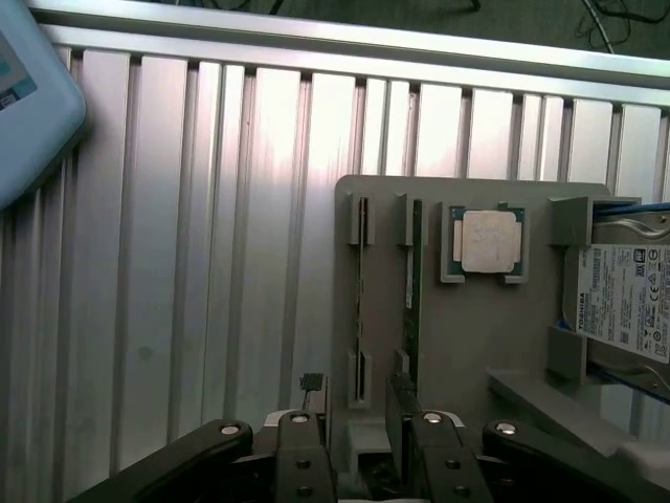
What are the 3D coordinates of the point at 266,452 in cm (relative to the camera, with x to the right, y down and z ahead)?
(-1.6, 4.7, 9.8)

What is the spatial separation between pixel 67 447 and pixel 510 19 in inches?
53.24

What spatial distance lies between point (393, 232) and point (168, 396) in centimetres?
20.1

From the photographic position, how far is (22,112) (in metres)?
0.26

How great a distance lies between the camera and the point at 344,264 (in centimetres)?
29.8

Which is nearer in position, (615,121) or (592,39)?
(615,121)

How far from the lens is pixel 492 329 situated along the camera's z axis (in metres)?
0.30

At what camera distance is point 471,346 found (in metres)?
0.30

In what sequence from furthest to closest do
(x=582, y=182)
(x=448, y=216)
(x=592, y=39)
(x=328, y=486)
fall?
(x=592, y=39), (x=582, y=182), (x=448, y=216), (x=328, y=486)

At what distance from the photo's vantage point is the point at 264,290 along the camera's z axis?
0.30m

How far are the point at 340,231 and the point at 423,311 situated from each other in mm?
84

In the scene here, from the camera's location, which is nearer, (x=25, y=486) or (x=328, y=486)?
(x=328, y=486)

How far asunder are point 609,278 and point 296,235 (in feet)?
0.68

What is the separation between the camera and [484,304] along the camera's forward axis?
0.30 metres

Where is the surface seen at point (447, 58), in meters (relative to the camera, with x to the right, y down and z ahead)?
(0.085, -0.148, 0.306)

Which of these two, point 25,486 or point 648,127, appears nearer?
point 25,486

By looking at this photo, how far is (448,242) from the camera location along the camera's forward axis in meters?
0.29

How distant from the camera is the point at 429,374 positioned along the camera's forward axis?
0.30 metres

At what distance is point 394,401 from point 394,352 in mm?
172

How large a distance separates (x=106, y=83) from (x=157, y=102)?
0.04 meters

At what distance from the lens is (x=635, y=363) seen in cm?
23.2

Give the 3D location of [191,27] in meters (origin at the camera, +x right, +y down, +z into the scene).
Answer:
(-0.101, -0.162, 0.289)

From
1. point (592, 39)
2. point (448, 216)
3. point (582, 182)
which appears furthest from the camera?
point (592, 39)
